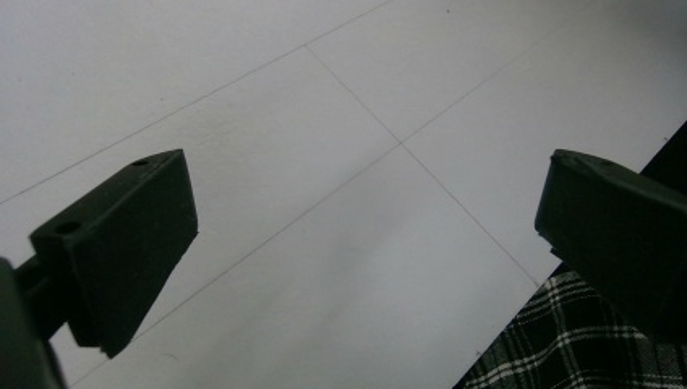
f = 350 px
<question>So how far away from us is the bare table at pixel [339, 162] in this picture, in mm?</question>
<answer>199 mm</answer>
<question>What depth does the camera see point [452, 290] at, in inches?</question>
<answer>7.0 in</answer>
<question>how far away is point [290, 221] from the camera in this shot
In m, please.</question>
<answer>0.182 m</answer>
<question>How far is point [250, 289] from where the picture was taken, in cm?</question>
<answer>16.7 cm</answer>
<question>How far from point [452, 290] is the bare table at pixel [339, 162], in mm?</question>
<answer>91 mm</answer>
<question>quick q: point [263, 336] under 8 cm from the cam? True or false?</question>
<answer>False</answer>
